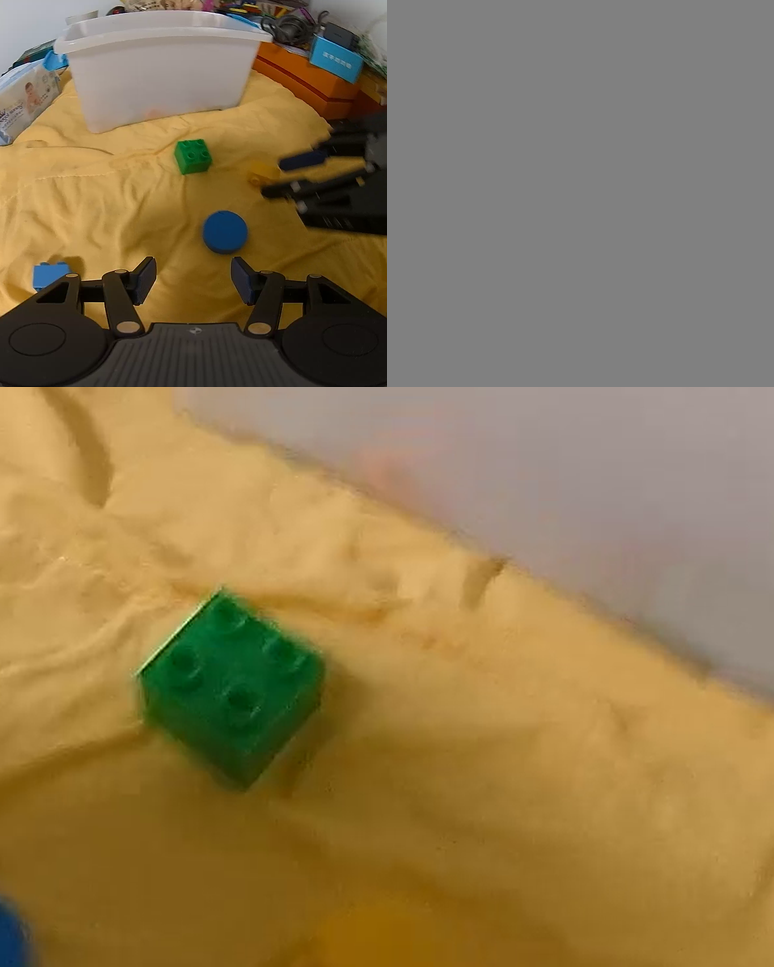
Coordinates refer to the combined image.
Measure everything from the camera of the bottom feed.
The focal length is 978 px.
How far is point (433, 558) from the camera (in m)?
0.279
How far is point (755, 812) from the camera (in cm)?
23.4
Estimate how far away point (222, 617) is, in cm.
21.6
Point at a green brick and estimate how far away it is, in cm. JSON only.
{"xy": [236, 688], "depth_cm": 20.7}
